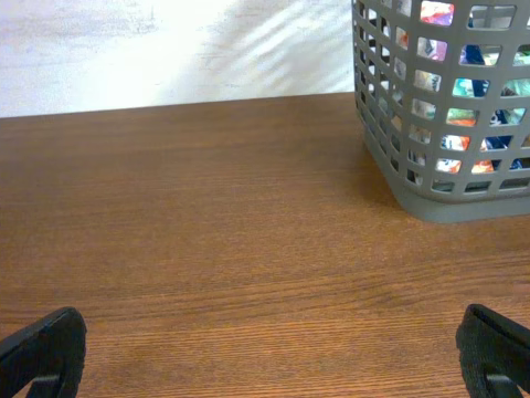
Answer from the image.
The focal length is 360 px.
How far forward must the end effector still travel before its fingertips draw level with the basket at (496, 87) in inches? Round it. Say it as you would aloud. -> Seven inches
What left/right and up/down correction puts the basket at (496, 87) dead ahead of the jaws in inches? Round it. Say it as you would aloud. -> Right six inches, then up one inch
